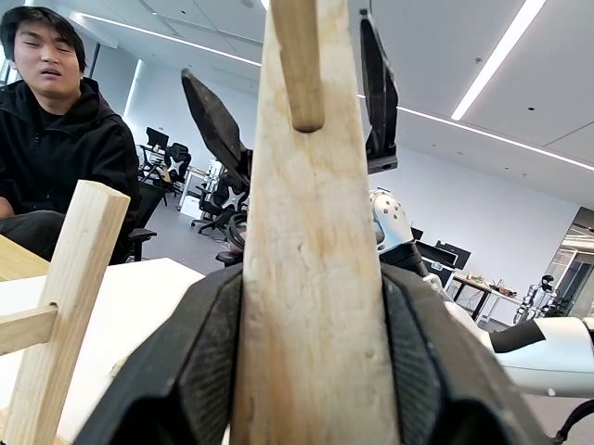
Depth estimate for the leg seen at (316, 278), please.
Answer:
8 cm
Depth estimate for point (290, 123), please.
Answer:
10 cm
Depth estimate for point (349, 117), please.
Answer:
10 cm
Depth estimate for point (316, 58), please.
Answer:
8 cm
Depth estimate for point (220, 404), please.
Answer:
7 cm
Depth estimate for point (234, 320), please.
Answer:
8 cm
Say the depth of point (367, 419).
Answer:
7 cm
